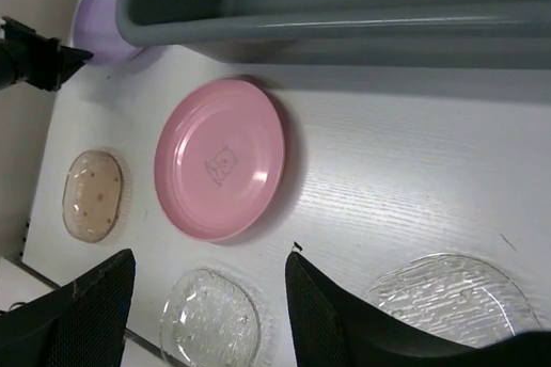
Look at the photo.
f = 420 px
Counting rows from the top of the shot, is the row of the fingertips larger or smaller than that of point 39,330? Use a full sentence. The row number is smaller for the fingertips.
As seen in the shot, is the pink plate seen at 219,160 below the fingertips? No.
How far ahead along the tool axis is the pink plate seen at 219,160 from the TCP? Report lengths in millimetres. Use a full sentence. In the pointing direction, the distance still to close between the jaws and the pink plate seen at 219,160 is 302 millimeters.
